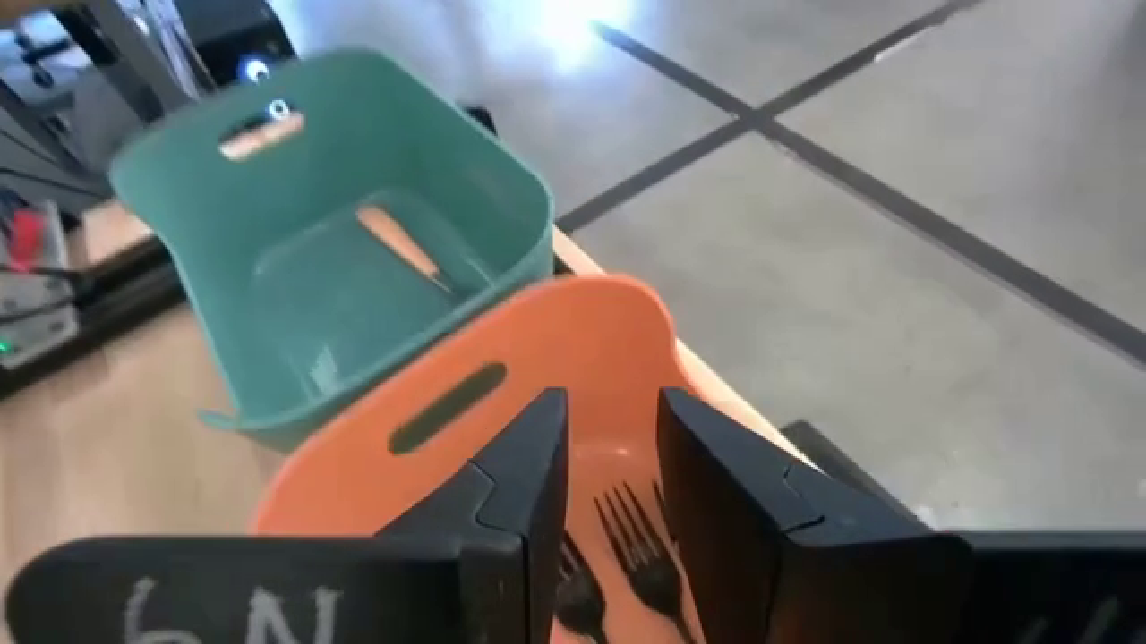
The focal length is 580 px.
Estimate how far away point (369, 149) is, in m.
0.45
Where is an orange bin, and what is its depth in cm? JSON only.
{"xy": [579, 337], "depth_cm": 26.4}
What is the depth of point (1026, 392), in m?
1.16
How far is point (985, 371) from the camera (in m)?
1.20
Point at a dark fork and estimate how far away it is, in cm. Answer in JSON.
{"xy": [579, 607], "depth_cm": 27.5}
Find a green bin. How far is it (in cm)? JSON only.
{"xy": [319, 312], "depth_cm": 41.8}
